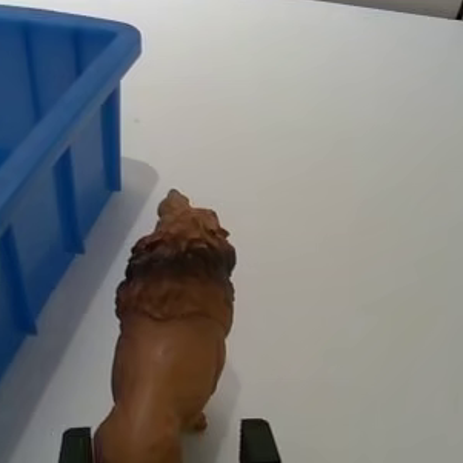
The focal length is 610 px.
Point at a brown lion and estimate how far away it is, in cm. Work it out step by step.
Pixel: (174, 302)
Edges: (112, 383), (210, 397)
Apparent span = √((210 − 112)² + (397 − 383)²) = 99 px
True span ≈ 2.8 cm
Depth = focal length × true span ÷ apparent span = 610 × 2.8 ÷ 99 = 17.3 cm
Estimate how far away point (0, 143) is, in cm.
30.5
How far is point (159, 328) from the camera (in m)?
0.160
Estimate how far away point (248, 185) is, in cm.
30.1
